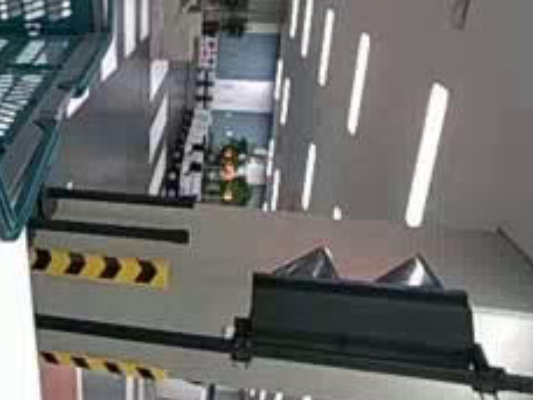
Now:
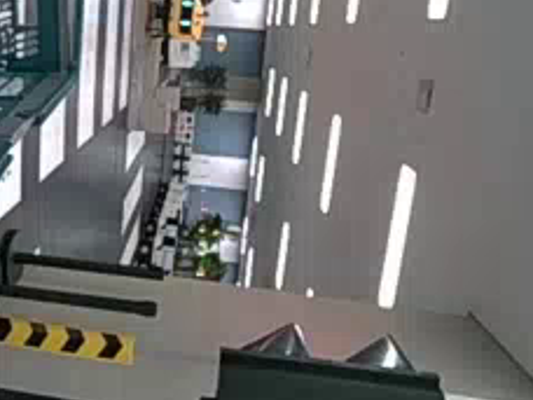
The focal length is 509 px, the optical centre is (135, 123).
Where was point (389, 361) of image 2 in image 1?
[416, 279]
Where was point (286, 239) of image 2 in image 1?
[313, 161]
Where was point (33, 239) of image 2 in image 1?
[64, 174]
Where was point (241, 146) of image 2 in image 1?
[266, 68]
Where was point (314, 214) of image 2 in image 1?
[341, 135]
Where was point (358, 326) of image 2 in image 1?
[386, 246]
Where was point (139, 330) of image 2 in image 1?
[172, 257]
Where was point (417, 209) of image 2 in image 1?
[448, 128]
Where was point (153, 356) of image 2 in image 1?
[187, 280]
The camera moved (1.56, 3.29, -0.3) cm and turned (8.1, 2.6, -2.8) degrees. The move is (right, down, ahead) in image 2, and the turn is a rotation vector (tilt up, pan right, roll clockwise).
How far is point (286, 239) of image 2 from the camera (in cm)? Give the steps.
Same point in image 1: (313, 161)
Lens distortion: small
Corrected for the turn = (313, 161) rotated by (-8.1, -2.6, 2.8) degrees = (287, 242)
Shift in y = 242 - 239 = 3 px, too small to triangulate
Estimated depth ≈ 839.7 cm
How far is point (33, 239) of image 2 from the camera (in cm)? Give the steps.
Same point in image 1: (64, 174)
Lens distortion: small
Corrected for the turn = (64, 174) rotated by (-8.1, -2.6, 2.8) degrees = (34, 245)
Shift in y = 245 - 239 = 6 px, too small to triangulate
Estimated depth ≈ 331.2 cm
